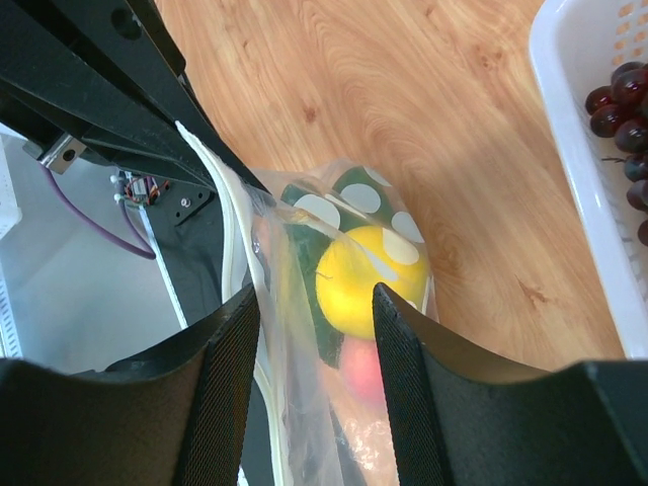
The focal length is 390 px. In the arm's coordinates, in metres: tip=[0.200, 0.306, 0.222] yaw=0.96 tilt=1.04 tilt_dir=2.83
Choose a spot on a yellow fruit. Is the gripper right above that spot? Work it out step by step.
Yellow fruit: pixel (362, 281)
Going straight down, the gripper lands at: (429, 288)
Offset right in the image ≈ -0.012 m
Offset up in the image ≈ 0.005 m
Image right, in the arm's axes = (cos(yaw), sin(yaw)) = (cos(0.96), sin(0.96)) = (0.574, 0.819)
Image up, in the arm's axes = (-sin(yaw), cos(yaw)) = (-0.819, 0.574)
Move = offset right · image right + offset up · image up = -0.012 · (0.574, 0.819) + 0.005 · (-0.819, 0.574) = (-0.011, -0.007) m
Goal = tip + move = (0.200, 0.306) + (-0.011, -0.007) = (0.189, 0.299) m
Length of the move = √((-0.011)² + (-0.007)²) = 0.013 m
Lined up (within 0.02 m)? 0.013 < 0.02, so yes
